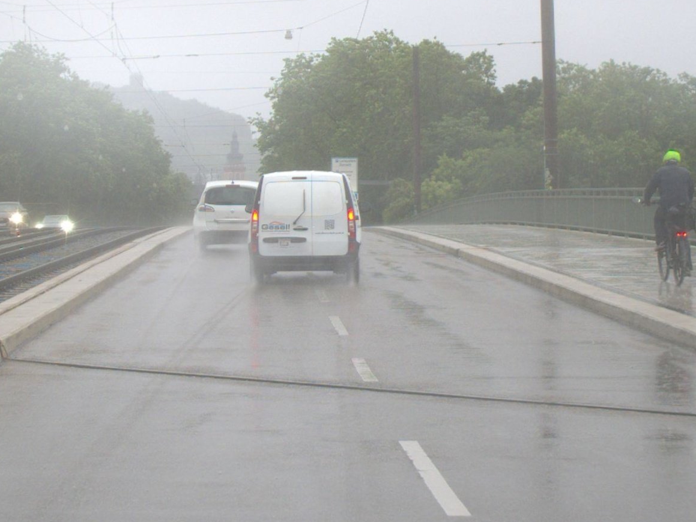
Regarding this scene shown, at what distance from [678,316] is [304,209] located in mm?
9628

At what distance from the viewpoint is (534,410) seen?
1533cm

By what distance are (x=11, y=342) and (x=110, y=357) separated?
1.12 metres

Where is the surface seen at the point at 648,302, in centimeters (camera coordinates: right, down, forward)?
(369, 50, 2545)

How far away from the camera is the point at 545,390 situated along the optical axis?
16299 millimetres

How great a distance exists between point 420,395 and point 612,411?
1826 mm

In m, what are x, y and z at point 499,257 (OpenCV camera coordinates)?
(2.90, -0.06, 39.64)

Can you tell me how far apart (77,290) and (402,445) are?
16303 millimetres

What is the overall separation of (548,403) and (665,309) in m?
8.82

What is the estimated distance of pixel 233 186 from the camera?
4624cm

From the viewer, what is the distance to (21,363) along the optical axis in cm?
1901

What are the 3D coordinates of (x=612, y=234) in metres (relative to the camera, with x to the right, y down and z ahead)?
(6.98, -0.70, 54.73)

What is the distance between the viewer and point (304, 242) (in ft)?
103

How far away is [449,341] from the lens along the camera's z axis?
71.2ft

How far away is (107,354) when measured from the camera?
19640 mm

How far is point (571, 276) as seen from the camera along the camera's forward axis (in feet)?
105

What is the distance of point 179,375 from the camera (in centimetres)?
1777
